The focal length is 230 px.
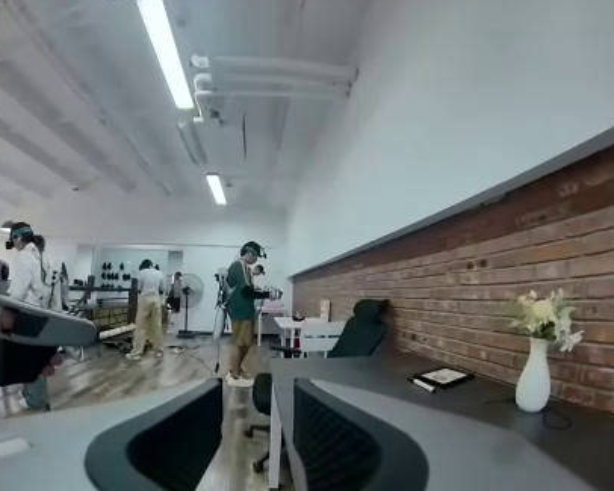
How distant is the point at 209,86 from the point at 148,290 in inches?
118.19

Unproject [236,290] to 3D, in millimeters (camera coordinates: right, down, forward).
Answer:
(-724, 471, 2257)

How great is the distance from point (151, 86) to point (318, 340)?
10.491ft

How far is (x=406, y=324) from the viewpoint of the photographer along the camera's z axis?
1.303 m

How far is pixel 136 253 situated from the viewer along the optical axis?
3.996 m

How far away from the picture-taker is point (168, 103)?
2.260 metres

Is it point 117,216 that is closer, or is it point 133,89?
point 133,89

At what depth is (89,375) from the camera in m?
1.637

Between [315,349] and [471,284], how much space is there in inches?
49.00

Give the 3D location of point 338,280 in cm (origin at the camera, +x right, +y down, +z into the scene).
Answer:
(33.8, 36.9, 246.1)

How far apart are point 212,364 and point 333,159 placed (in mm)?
3000

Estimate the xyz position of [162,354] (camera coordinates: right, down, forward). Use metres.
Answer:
(-2.222, 1.713, 2.864)

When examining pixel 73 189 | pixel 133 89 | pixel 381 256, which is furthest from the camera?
pixel 73 189

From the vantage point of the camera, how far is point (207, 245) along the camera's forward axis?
444.5 centimetres

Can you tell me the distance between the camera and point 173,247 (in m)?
4.191

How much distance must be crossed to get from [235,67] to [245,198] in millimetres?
3220

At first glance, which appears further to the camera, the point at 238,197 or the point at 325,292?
the point at 238,197

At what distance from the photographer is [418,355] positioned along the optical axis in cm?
112.5

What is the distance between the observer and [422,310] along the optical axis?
1190 millimetres

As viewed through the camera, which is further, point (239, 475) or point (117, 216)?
point (117, 216)

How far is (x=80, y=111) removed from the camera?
6.289 feet

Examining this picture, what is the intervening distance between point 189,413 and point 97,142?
4397 millimetres

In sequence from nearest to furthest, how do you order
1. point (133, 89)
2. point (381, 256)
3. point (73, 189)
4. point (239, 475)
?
1. point (239, 475)
2. point (381, 256)
3. point (133, 89)
4. point (73, 189)
